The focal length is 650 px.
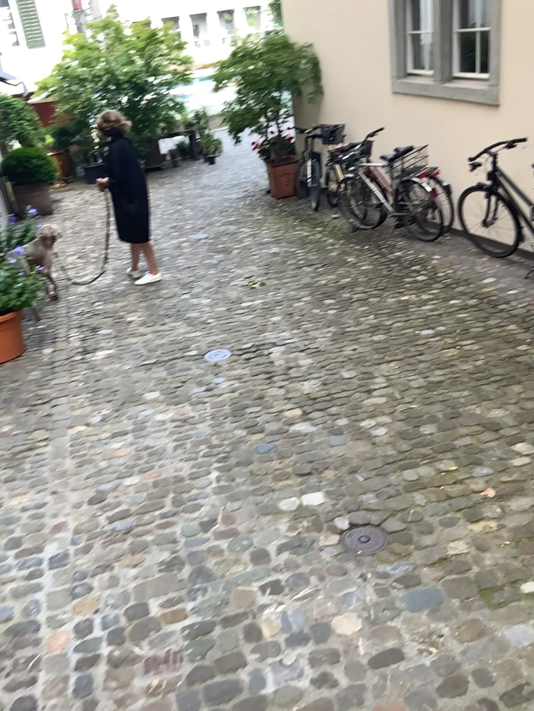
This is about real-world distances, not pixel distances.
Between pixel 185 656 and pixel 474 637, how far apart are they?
0.94 metres

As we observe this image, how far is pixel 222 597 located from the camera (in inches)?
95.4

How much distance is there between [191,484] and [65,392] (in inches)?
58.8

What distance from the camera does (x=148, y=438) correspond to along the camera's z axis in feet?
11.7

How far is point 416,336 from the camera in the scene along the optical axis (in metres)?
4.39

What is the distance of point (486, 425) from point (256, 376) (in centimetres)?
146

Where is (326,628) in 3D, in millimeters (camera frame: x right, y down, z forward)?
(202, 924, 2239)

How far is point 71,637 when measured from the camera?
2346 mm

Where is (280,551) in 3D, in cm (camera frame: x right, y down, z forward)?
(5, 78, 262)

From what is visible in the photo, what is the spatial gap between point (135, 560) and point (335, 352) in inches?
82.7

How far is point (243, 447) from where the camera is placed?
3.39 metres

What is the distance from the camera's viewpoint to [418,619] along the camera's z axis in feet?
7.28

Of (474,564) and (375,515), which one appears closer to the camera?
(474,564)

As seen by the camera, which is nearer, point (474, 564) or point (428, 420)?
point (474, 564)

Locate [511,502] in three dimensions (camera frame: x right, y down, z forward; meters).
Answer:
(1.00, 0.60, 2.71)

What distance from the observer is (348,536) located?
2654 mm

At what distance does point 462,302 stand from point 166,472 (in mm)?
2720

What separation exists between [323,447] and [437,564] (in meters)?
0.98

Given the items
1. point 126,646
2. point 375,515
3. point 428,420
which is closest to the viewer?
point 126,646

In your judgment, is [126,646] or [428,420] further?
[428,420]

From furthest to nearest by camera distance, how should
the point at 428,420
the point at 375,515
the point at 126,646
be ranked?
the point at 428,420, the point at 375,515, the point at 126,646

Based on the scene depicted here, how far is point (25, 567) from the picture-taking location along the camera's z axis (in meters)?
2.71

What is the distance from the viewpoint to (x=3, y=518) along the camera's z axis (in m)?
3.04
